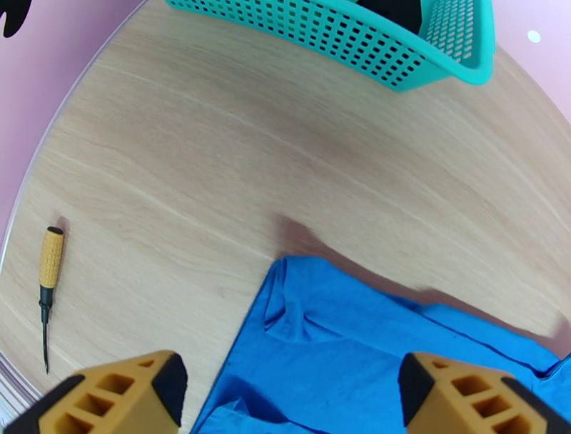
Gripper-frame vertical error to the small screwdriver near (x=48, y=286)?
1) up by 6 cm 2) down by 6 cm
2)

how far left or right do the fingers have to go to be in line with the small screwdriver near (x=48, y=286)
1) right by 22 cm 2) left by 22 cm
2)

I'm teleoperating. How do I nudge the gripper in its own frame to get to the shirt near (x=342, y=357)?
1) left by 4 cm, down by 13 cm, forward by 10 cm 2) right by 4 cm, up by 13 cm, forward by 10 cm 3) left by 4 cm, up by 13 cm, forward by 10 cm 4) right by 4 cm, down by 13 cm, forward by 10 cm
4)

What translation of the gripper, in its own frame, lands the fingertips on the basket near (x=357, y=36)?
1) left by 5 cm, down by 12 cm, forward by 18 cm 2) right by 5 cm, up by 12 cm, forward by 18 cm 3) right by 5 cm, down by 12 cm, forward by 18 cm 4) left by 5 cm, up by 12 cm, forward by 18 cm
2)

